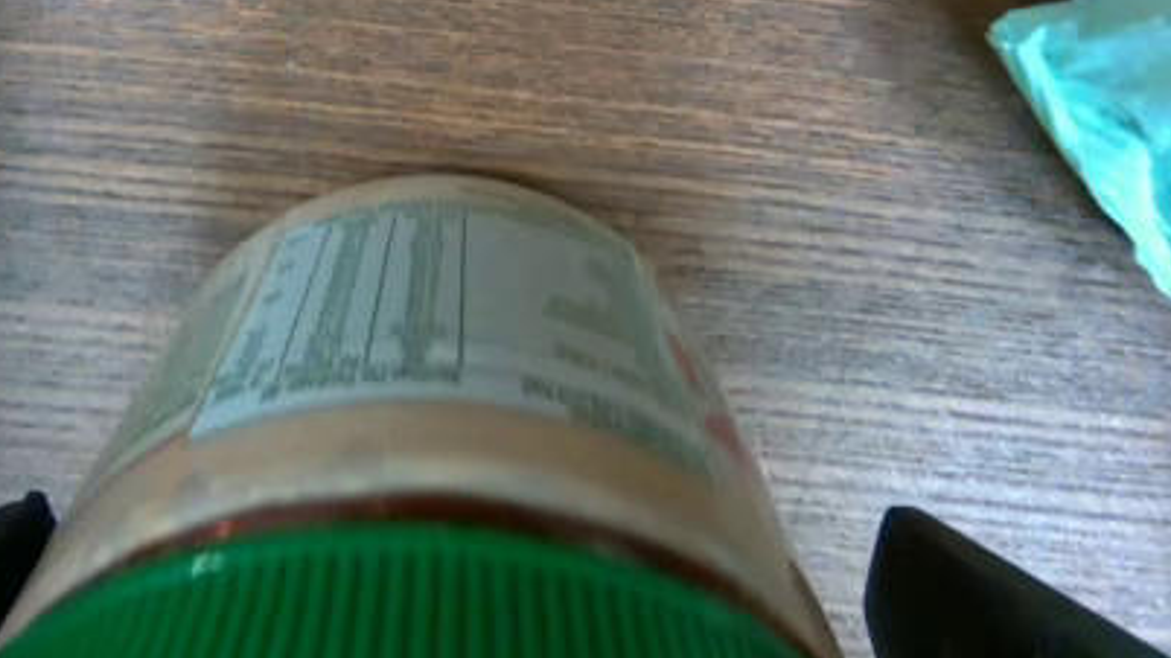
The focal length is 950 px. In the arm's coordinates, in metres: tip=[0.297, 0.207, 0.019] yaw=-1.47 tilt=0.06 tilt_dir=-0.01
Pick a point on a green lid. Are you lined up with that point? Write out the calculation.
Green lid: pixel (391, 624)
Going straight down, the gripper lands at: (461, 392)
Gap right in the image ≈ -0.003 m
Gap up in the image ≈ 0.027 m, after correcting for the viewing angle (in raw pixels, the point is below the landing spot)
Image right, in the arm's axes = (cos(yaw), sin(yaw)) = (cos(-1.47), sin(-1.47)) = (0.101, -0.995)
Image up, in the arm's axes = (-sin(yaw), cos(yaw)) = (0.995, 0.101)
Move = gap right * image right + gap up * image up = -0.003 * (0.101, -0.995) + 0.027 * (0.995, 0.101) = (0.027, 0.006) m
Goal = tip + move = (0.297, 0.207) + (0.027, 0.006) = (0.324, 0.213) m
Length of the move = sqrt(0.027^2 + 0.006^2) = 0.028 m
Lined up (within 0.02 m)? 0.028 >= 0.02, so no
